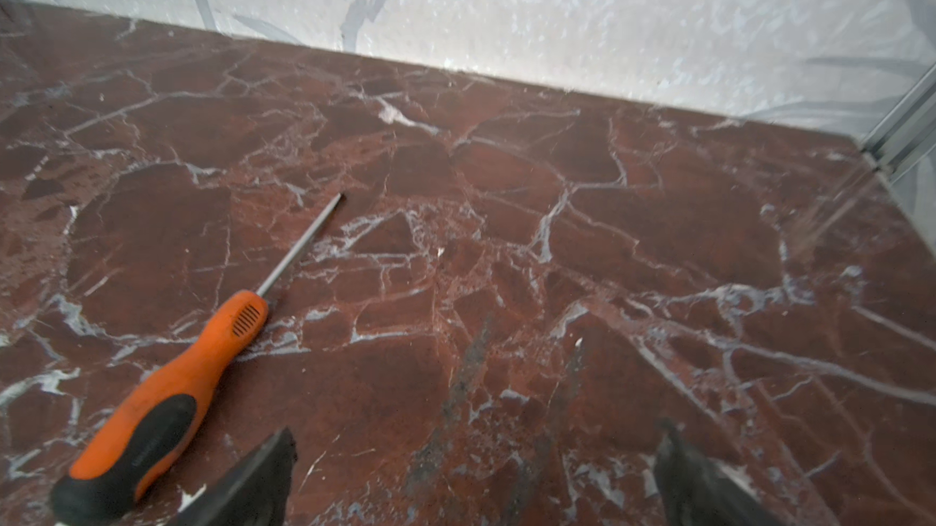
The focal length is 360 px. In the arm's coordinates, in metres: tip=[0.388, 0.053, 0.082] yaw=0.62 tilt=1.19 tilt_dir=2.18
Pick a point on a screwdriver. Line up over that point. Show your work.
Screwdriver: at (137, 444)
Where the gripper would land: (461, 505)
Gap right in the image ≈ -0.135 m
Gap up in the image ≈ 0.018 m
Image right, in the arm's axes = (cos(yaw), sin(yaw)) = (cos(0.62), sin(0.62)) = (0.814, 0.581)
Image up, in the arm's axes = (-sin(yaw), cos(yaw)) = (-0.581, 0.814)
Move = gap right * image right + gap up * image up = -0.135 * (0.814, 0.581) + 0.018 * (-0.581, 0.814) = (-0.120, -0.064) m
New position = tip + move = (0.388, 0.053) + (-0.120, -0.064) = (0.268, -0.011) m
Length of the move = sqrt((-0.120)^2 + (-0.064)^2) = 0.136 m
Lined up to begin with (within 0.02 m)? 0.136 >= 0.02, so no
